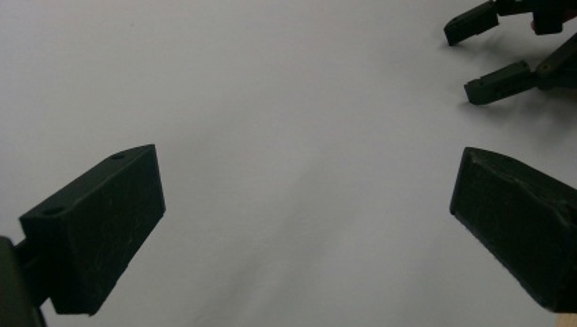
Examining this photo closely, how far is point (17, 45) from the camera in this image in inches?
9.63

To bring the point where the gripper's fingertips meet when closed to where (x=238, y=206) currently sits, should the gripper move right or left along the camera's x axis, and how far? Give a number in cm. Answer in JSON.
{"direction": "left", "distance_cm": 3.6}

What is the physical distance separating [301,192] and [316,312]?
70 millimetres

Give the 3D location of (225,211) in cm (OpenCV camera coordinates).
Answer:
(-3.9, 2.9, 18.1)

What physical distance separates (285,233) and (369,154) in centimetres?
8.3

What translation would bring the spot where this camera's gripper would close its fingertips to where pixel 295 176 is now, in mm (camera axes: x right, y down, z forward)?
(0, 13, 89)

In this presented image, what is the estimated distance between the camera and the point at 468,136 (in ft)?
0.734

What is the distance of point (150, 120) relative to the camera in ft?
0.698

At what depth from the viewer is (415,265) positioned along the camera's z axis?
171 millimetres

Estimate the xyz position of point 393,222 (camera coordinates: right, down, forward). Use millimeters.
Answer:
(66, 37, 184)

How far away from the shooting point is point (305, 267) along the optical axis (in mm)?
167

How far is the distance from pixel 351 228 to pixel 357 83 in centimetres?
12.5

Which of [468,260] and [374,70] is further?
[374,70]

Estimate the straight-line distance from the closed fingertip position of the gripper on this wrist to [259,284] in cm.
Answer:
9.0

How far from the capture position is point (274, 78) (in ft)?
0.796

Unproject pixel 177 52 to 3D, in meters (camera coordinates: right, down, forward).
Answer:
(-0.095, -0.095, 0.252)

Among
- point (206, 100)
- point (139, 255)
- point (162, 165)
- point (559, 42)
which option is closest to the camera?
point (139, 255)

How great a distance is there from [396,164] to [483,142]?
75 mm

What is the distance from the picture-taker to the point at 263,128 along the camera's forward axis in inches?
8.47

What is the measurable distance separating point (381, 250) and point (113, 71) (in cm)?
24.1

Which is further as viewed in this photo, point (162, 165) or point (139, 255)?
point (162, 165)

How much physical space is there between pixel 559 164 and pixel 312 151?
184 millimetres

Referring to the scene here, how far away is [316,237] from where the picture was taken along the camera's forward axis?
6.94 inches

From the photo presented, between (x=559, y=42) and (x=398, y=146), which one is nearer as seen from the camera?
(x=398, y=146)

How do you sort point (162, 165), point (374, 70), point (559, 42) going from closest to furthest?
1. point (162, 165)
2. point (374, 70)
3. point (559, 42)

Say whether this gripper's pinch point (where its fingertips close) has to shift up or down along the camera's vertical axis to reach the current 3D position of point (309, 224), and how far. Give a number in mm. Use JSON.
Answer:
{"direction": "down", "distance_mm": 41}

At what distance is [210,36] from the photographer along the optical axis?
26.5 cm
